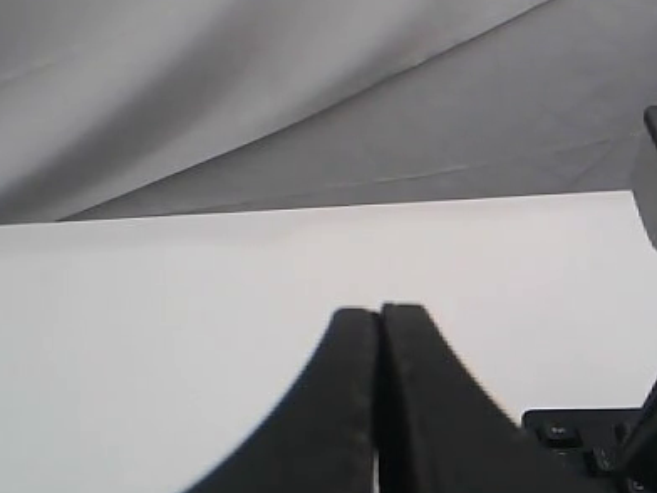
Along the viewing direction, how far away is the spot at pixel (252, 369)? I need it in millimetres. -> 376 millimetres.
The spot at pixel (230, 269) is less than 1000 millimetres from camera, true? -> Yep.
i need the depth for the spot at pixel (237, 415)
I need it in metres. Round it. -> 0.35 metres.
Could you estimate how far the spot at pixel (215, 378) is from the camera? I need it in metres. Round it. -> 0.37 metres.
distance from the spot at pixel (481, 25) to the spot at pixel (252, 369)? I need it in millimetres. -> 423 millimetres.
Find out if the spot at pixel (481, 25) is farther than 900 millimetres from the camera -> Nope.
